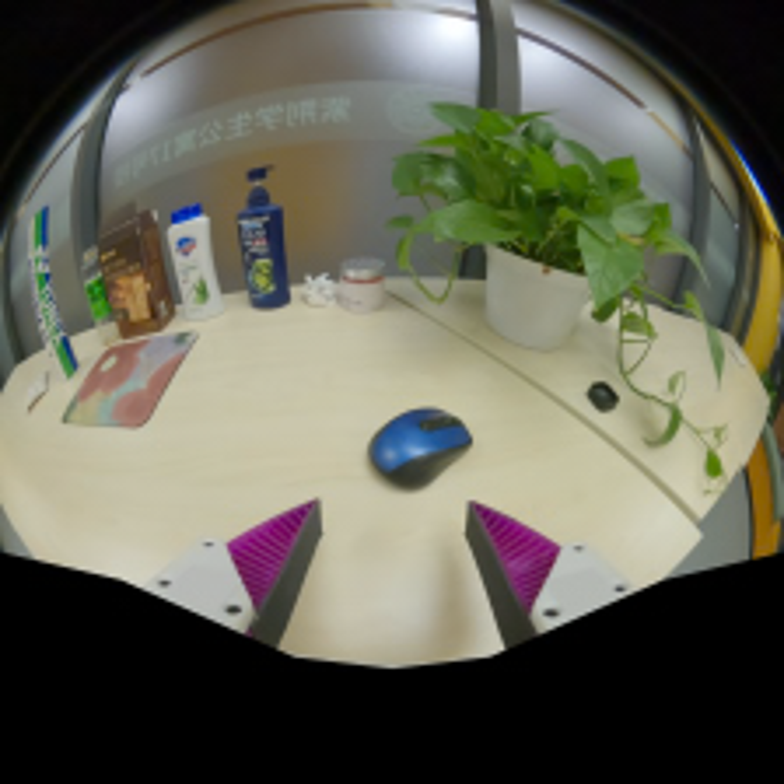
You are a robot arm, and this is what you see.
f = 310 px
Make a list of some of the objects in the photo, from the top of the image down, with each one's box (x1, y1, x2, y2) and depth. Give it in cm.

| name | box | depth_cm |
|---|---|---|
| potted green plant | [388, 102, 728, 480] | 26.6 |
| dark blue pump bottle | [238, 164, 290, 308] | 36.9 |
| white bottle | [168, 203, 224, 318] | 36.2 |
| pink jar | [336, 259, 385, 315] | 43.0 |
| crumpled white tissue | [304, 273, 336, 308] | 46.9 |
| small black object | [588, 382, 620, 413] | 32.0 |
| blue computer mouse | [368, 410, 472, 490] | 23.4 |

